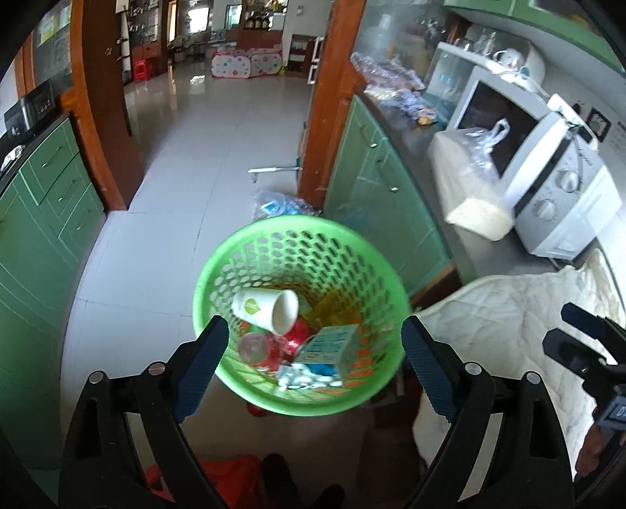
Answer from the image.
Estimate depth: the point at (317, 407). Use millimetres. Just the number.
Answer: 213
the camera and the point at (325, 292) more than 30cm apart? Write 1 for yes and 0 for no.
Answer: 1
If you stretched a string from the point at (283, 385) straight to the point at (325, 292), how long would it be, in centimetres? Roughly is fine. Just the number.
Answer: 19
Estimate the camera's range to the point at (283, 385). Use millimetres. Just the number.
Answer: 342
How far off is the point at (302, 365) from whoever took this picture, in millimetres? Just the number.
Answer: 293
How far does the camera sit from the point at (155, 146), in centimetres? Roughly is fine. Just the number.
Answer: 154
